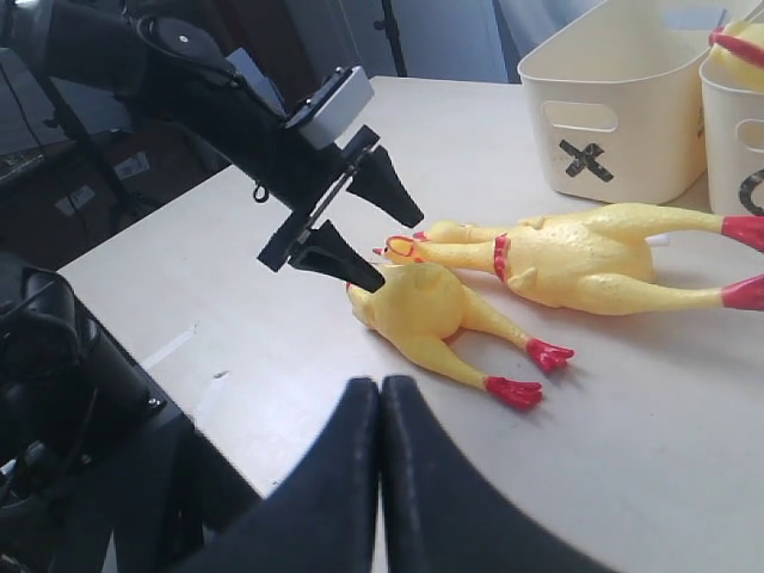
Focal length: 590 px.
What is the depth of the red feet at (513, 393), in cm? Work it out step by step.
True span ≈ 4.2 cm
Edges: (486, 389), (541, 398)
Span in the image = √((541 - 486)² + (398 - 389)²) = 56 px
Distance from the camera = focal length × true span / span in the image = 590 × 4.2 / 56 = 44.2 cm
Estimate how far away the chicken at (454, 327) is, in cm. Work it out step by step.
True span ≈ 8.3 cm
Edges: (428, 369), (477, 294)
Span in the image = √((477 - 428)² + (369 - 294)²) = 90 px
Distance from the camera = focal length × true span / span in the image = 590 × 8.3 / 90 = 54.4 cm
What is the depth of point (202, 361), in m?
0.632
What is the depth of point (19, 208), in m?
1.819
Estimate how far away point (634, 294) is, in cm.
44.7
